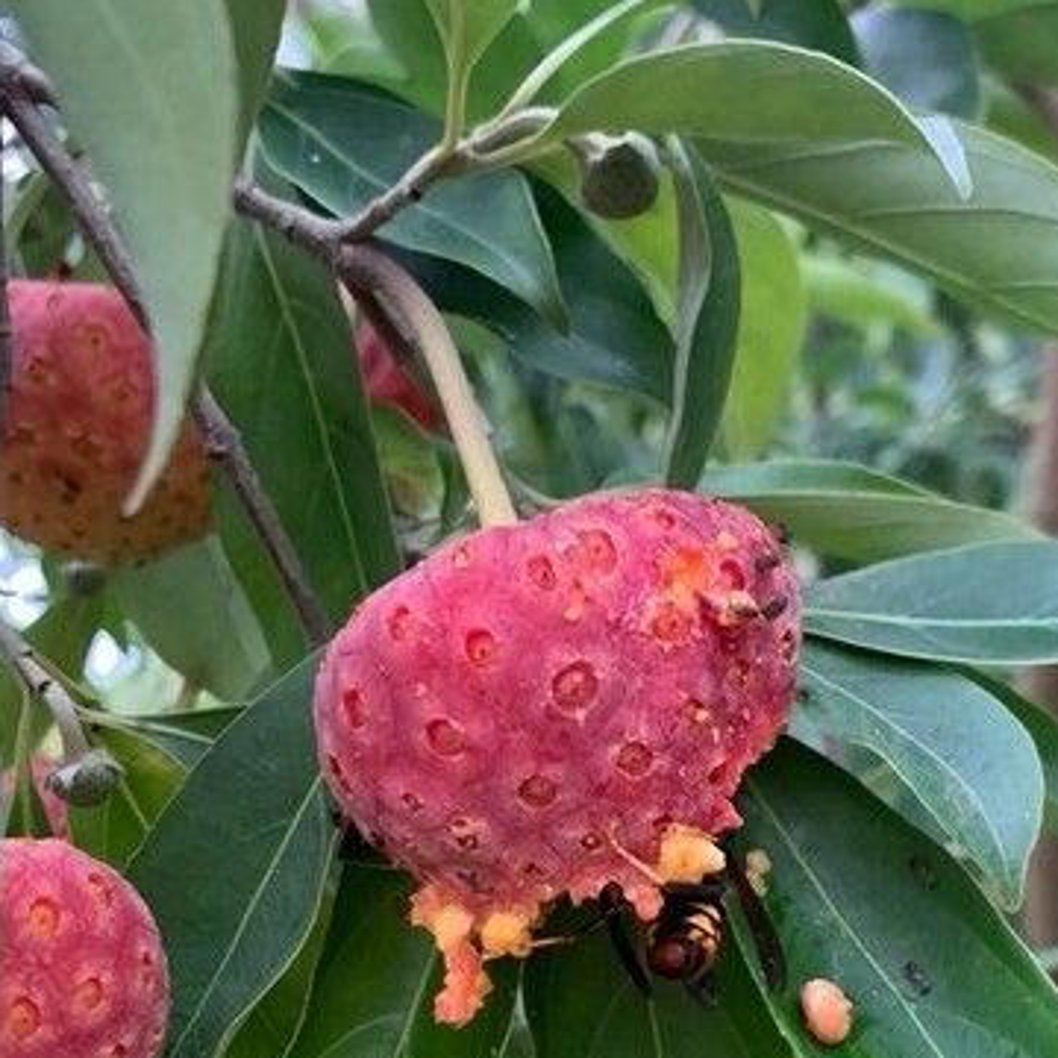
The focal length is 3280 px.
the wasp at (695, 936) distance from viewpoint:
275 millimetres.
measured depth of the spot at pixel (959, 639):
291 millimetres.
the pink bumpy fruit at (562, 712) distance from viewpoint:
253 millimetres.
distance to the spot at pixel (60, 357) minus distance to the spot at pixel (107, 30):
130 millimetres.
the curved stem at (442, 377) z-depth:
279 millimetres.
sensor-to-spot at pixel (827, 815) distance:
285 millimetres.
